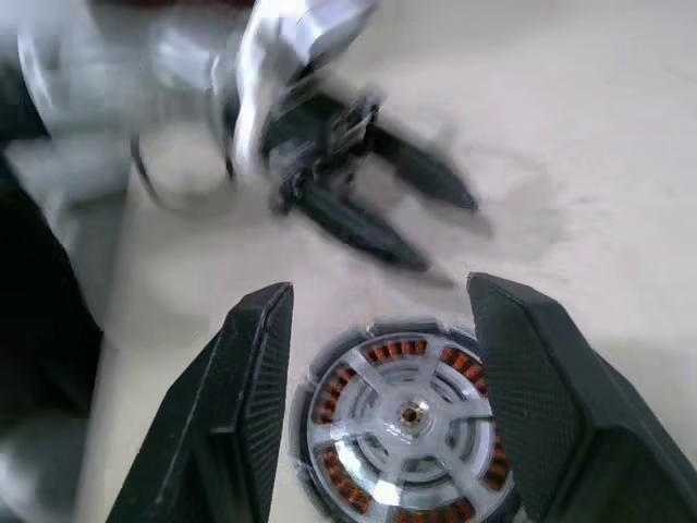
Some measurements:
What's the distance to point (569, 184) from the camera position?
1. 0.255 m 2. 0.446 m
1
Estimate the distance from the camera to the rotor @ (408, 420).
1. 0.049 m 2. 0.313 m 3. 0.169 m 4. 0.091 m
3
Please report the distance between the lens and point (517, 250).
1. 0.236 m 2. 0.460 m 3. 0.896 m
1
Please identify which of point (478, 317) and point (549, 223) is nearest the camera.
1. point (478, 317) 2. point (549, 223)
1
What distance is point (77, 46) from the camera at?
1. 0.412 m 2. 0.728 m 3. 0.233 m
3
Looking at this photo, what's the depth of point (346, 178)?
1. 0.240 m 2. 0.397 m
1
